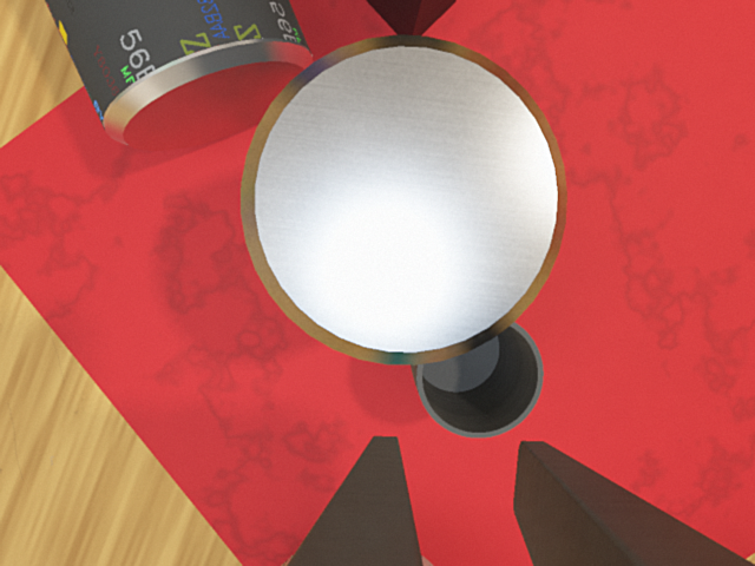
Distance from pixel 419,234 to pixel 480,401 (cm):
12
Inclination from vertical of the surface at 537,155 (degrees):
90
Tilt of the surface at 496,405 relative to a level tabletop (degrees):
88
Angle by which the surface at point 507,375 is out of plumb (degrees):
3
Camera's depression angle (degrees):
85
